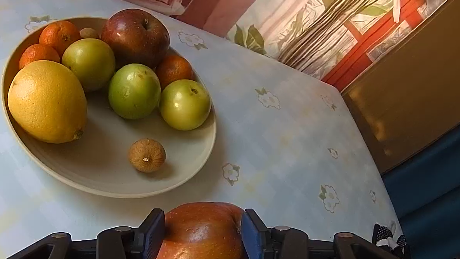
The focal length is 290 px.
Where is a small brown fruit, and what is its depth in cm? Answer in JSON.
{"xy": [146, 155], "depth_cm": 21.2}
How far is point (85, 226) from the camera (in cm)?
18.5
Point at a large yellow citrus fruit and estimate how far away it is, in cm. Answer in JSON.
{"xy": [47, 102], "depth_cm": 16.2}
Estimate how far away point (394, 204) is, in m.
0.721
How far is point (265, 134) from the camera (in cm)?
34.9
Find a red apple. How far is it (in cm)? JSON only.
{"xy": [137, 37], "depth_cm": 23.4}
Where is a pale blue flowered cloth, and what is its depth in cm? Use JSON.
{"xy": [290, 155], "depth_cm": 35.5}
